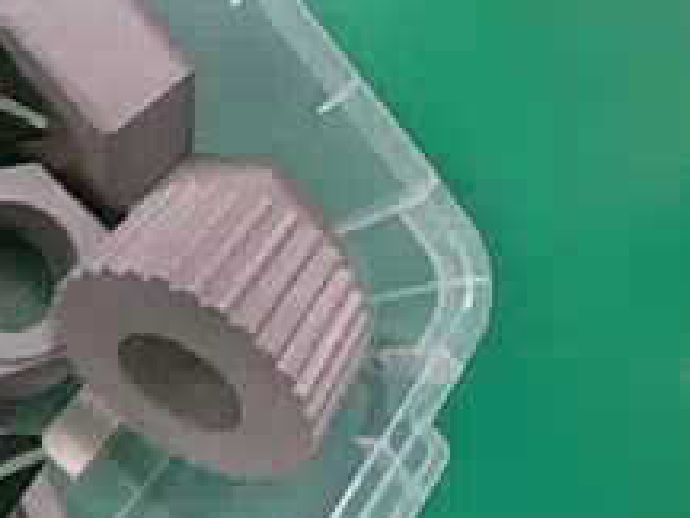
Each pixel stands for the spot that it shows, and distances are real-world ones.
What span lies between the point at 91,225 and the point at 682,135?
0.567 m

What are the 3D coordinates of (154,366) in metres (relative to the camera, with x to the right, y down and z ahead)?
(-0.071, 0.040, 0.255)

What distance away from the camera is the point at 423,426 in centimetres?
24.6

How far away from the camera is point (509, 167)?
51.3 cm

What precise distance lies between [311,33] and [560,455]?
14.26 inches

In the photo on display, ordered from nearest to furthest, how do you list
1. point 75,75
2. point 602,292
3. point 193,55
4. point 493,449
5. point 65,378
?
point 75,75 < point 193,55 < point 65,378 < point 493,449 < point 602,292

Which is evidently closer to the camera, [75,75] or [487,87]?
[75,75]

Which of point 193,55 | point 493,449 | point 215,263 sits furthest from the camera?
point 493,449

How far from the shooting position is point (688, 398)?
22.79 inches

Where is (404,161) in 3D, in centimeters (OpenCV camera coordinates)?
(2.2, -3.7, 26.4)

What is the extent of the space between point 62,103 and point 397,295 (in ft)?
0.505

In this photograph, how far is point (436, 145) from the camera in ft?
1.567

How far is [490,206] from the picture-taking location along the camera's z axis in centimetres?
49.4

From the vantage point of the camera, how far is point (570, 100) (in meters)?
0.568

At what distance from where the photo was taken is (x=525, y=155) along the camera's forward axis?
0.526 metres

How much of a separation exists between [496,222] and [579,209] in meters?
0.095

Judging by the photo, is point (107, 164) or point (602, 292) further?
point (602, 292)

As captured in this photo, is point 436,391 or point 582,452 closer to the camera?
point 436,391

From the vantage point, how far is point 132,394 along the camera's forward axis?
0.258 meters

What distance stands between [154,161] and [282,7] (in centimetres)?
8.8

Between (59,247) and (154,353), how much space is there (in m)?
0.074

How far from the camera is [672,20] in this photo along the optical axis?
68.0 centimetres

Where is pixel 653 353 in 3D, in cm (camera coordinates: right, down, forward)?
(25.3, 7.8, 56.4)
